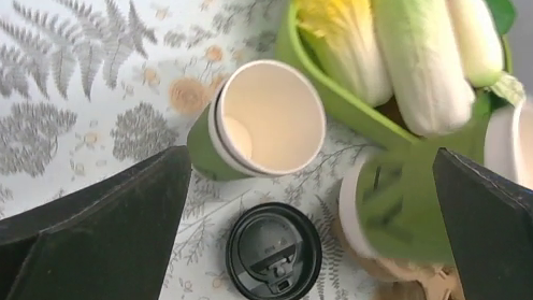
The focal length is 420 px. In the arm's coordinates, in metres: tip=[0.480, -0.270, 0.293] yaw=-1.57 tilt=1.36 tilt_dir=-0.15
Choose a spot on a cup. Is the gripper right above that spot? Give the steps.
Cup: at (261, 127)
Spot straight below the gripper: (132, 239)
Offset right in the image: about 0.084 m
Offset up in the image: about 0.102 m
Image right, in the arm's axes = (cos(yaw), sin(yaw)) = (cos(-1.57), sin(-1.57)) = (0.001, -1.000)
Image up, in the arm's axes = (-sin(yaw), cos(yaw)) = (1.000, 0.001)
Move = offset right * image right + offset up * image up = 0.084 * (0.001, -1.000) + 0.102 * (1.000, 0.001) = (0.102, -0.084) m
Target = tip + move = (0.480, -0.270) + (0.102, -0.084) = (0.582, -0.354) m
Length of the move = sqrt(0.102^2 + (-0.084)^2) = 0.132 m
Lined up (within 0.02 m)? 0.132 >= 0.02, so no
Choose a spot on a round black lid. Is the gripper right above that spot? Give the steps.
Round black lid: at (273, 245)
Spot straight below the gripper: (132, 239)
Offset right in the image: about 0.125 m
Offset up in the image: about 0.003 m
Image right, in the arm's axes = (cos(yaw), sin(yaw)) = (cos(-1.57), sin(-1.57)) = (0.001, -1.000)
Image up, in the arm's axes = (-sin(yaw), cos(yaw)) = (1.000, 0.001)
Move = offset right * image right + offset up * image up = 0.125 * (0.001, -1.000) + 0.003 * (1.000, 0.001) = (0.003, -0.125) m
Target = tip + move = (0.480, -0.270) + (0.003, -0.125) = (0.483, -0.395) m
Length of the move = sqrt(0.003^2 + (-0.125)^2) = 0.125 m
Lined up (within 0.02 m)? 0.125 >= 0.02, so no
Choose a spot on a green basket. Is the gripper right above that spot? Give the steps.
Green basket: at (344, 108)
Spot straight below the gripper: (132, 239)
Offset right in the image: about 0.176 m
Offset up in the image: about 0.143 m
Image right, in the arm's axes = (cos(yaw), sin(yaw)) = (cos(-1.57), sin(-1.57)) = (0.001, -1.000)
Image up, in the arm's axes = (-sin(yaw), cos(yaw)) = (1.000, 0.001)
Move = offset right * image right + offset up * image up = 0.176 * (0.001, -1.000) + 0.143 * (1.000, 0.001) = (0.143, -0.176) m
Target = tip + move = (0.480, -0.270) + (0.143, -0.176) = (0.623, -0.446) m
Length of the move = sqrt(0.143^2 + (-0.176)^2) = 0.227 m
Lined up (within 0.02 m)? 0.227 >= 0.02, so no
